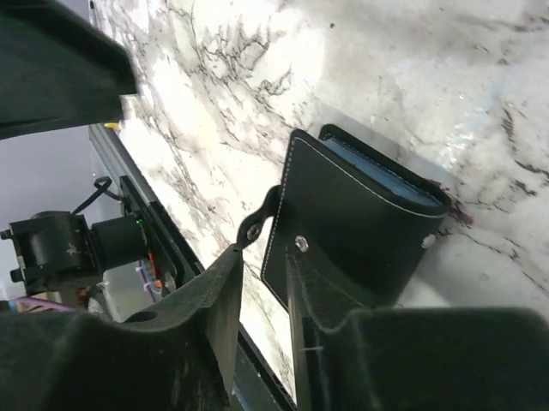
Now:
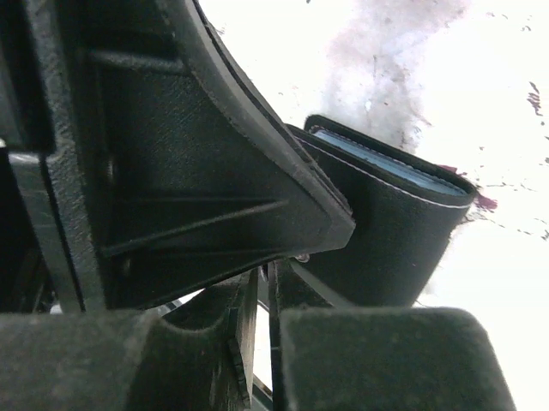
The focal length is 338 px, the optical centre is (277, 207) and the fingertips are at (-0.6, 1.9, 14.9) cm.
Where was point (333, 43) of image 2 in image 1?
[347, 62]
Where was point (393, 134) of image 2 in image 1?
[390, 147]
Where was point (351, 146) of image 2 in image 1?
[352, 154]
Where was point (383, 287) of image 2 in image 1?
[361, 281]
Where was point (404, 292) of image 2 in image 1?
[379, 288]
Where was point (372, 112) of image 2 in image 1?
[375, 126]
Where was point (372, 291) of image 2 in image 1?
[352, 287]
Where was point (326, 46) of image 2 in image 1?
[342, 65]
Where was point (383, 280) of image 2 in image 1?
[362, 274]
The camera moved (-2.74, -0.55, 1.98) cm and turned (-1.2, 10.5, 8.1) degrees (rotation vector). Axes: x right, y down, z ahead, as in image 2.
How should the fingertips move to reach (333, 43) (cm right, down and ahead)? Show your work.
Same point in image 1: (347, 62)
Lens distortion: small
Corrected for the turn = (347, 62) rotated by (1.2, -10.5, -8.1) degrees = (263, 52)
Parallax in x = 263 - 333 = -70 px
Pixels from centre = 263 - 277 = -14 px
Depth = (focal length · move right - pixels from centre · move ahead) / parallax = (338 · (-2.74) - (-14) · 1.98) / (-70) = (-926.12 - (-27.72)) / (-70) = -898.4 / (-70) = 12.8 cm
Right of the camera = (x - centre x) · depth / focal length = (333 - 277) · 12.8 / 338 = 2.1 cm
Down from the camera = (y - centre y) · depth / focal length = (43 - 207) · 12.8 / 338 = -6.2 cm
Offset = (right, down, depth) - fingertips = (2.1, -6.2, 12.8) - (-0.6, 1.9, 14.9) = (2.7, -8.1, -2.1) cm
Would closing now pinch that exact spot? no
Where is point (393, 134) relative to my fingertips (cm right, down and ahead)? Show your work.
Same point in image 1: (390, 147)
Lens distortion: small
Corrected for the turn = (390, 147) rotated by (1.2, -10.5, -8.1) degrees = (315, 132)
Parallax in x = 315 - 393 = -78 px
Pixels from centre = 315 - 277 = 38 px
Depth = (focal length · move right - pixels from centre · move ahead) / parallax = (338 · (-2.74) - 38 · 1.98) / (-78) = (-926.12 - 75.24) / (-78) = -1001.36 / (-78) = 12.8 cm
Right of the camera = (x - centre x) · depth / focal length = (393 - 277) · 12.8 / 338 = 4.4 cm
Down from the camera = (y - centre y) · depth / focal length = (134 - 207) · 12.8 / 338 = -2.8 cm
Offset = (right, down, depth) - fingertips = (4.4, -2.8, 12.8) - (-0.6, 1.9, 14.9) = (5.0, -4.7, -2.1) cm
Would closing now pinch that exact spot? no
